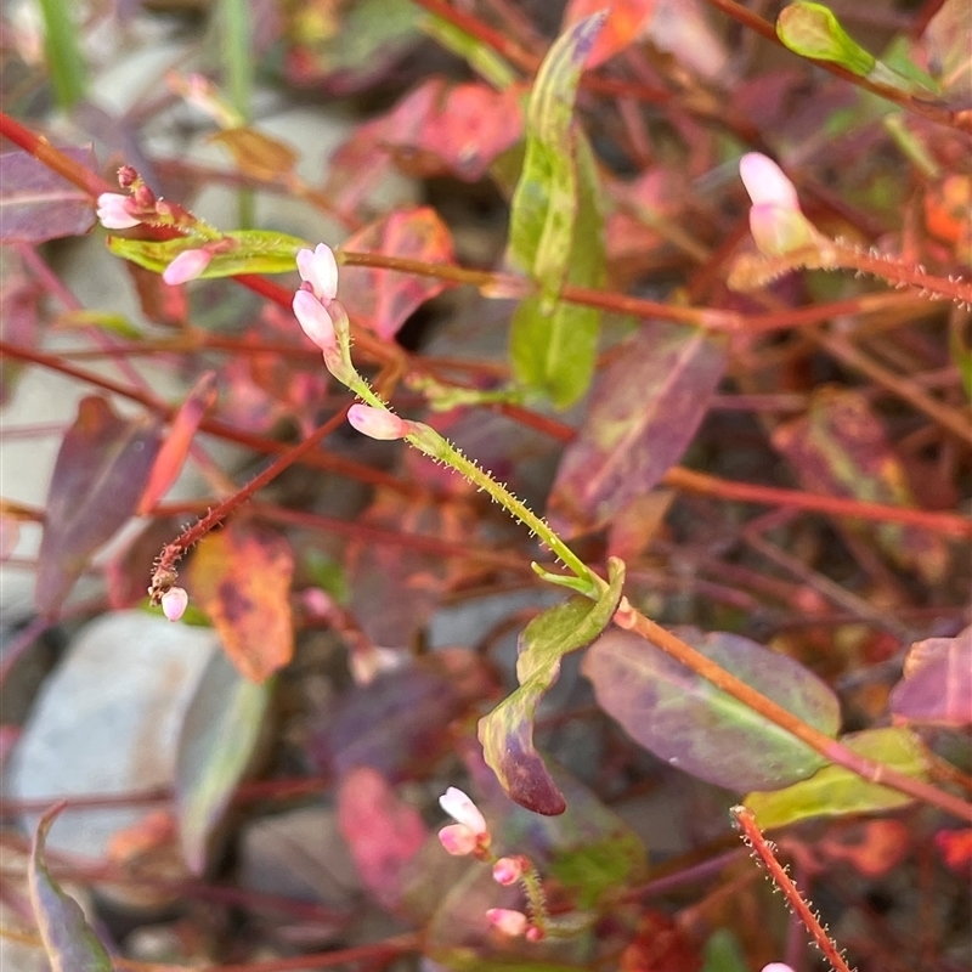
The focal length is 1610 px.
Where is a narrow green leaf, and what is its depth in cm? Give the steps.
Location: (551, 162)
Edges: (546, 295), (580, 21)
Apparent size = √((580 − 546)² + (295 − 21)²) = 276 px
Physical size ≈ 2.6 cm
Depth = focal length × physical size ÷ apparent size = 1610 × 2.6 ÷ 276 = 15.2 cm
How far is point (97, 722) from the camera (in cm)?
25.7
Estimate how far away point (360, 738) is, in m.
0.210
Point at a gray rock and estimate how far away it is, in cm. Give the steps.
Location: (109, 723)
Edges: (49, 845), (165, 621)
Apparent size = √((165 − 49)² + (845 − 621)²) = 252 px
Physical size ≈ 4.0 cm
Depth = focal length × physical size ÷ apparent size = 1610 × 4.0 ÷ 252 = 25.6 cm
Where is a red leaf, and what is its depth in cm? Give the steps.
Location: (90, 493)
Edges: (41, 612), (122, 418)
Apparent size = √((122 − 41)² + (612 − 418)²) = 210 px
Physical size ≈ 2.2 cm
Depth = focal length × physical size ÷ apparent size = 1610 × 2.2 ÷ 210 = 16.9 cm
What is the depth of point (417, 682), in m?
0.208
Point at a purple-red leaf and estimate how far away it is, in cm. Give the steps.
Location: (711, 711)
Edges: (582, 667), (832, 735)
Apparent size = √((832 − 582)² + (735 − 667)²) = 259 px
Physical size ≈ 2.4 cm
Depth = focal length × physical size ÷ apparent size = 1610 × 2.4 ÷ 259 = 14.9 cm
